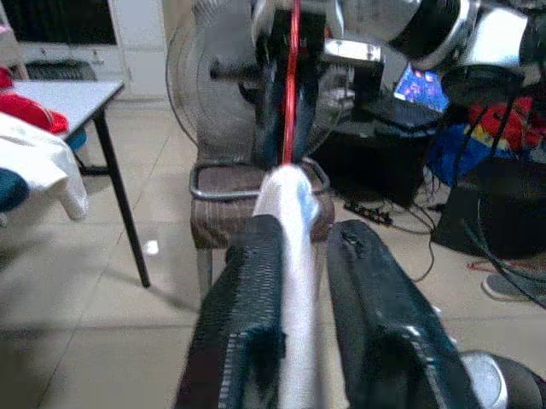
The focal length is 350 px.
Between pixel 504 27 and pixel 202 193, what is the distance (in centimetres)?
81.6

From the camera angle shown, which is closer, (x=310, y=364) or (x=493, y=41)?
(x=310, y=364)

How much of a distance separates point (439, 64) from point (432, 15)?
0.047 meters

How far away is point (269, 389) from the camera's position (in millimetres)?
65

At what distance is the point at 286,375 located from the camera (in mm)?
72

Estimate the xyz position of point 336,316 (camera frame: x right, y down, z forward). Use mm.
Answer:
(14, 26, 80)

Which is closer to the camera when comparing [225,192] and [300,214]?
[300,214]

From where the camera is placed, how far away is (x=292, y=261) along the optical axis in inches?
3.69

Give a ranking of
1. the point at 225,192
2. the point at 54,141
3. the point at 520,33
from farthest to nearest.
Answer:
the point at 225,192 > the point at 54,141 > the point at 520,33

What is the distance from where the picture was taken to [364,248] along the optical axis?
80 mm

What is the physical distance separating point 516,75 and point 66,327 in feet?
4.079

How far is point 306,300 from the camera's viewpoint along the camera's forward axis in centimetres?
8.7

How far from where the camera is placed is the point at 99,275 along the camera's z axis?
1.231m

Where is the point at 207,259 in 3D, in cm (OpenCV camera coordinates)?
(-20.2, 16.1, 101.2)

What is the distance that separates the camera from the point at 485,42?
290 mm

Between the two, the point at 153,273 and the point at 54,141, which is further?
the point at 153,273

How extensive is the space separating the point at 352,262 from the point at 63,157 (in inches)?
25.84

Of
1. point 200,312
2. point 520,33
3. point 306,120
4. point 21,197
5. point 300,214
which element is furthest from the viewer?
point 21,197

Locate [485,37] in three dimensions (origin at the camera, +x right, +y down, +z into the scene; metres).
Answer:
(0.177, -0.142, 0.289)

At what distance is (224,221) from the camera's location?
3.145ft

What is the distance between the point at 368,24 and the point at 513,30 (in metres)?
0.117

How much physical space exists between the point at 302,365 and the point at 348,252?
0.027 m

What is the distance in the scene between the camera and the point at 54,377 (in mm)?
941
